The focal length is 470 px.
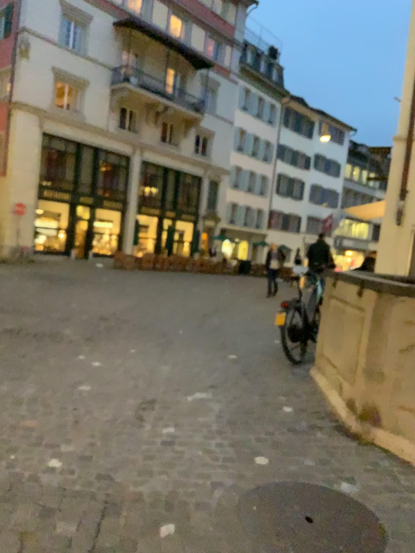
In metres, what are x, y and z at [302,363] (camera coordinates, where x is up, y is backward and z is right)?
(-0.98, -4.93, 1.02)

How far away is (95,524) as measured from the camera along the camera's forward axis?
84.1 inches

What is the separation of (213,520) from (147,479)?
1.59 ft

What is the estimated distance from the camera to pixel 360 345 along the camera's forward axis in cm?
347

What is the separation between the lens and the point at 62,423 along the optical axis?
10.3 feet

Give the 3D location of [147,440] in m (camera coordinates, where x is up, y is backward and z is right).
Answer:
(-1.10, -3.00, -0.39)

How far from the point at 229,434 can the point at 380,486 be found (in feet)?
3.29

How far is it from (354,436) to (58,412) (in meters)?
2.08

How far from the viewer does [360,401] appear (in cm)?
339

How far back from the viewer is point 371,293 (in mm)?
3344

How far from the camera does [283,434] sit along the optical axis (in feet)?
10.6

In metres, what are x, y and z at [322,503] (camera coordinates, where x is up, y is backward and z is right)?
(-1.21, -2.42, 0.60)

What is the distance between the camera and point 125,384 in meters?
4.03

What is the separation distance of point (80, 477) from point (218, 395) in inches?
64.8

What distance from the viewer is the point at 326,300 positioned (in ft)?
14.4

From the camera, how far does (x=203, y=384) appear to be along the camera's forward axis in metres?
4.20
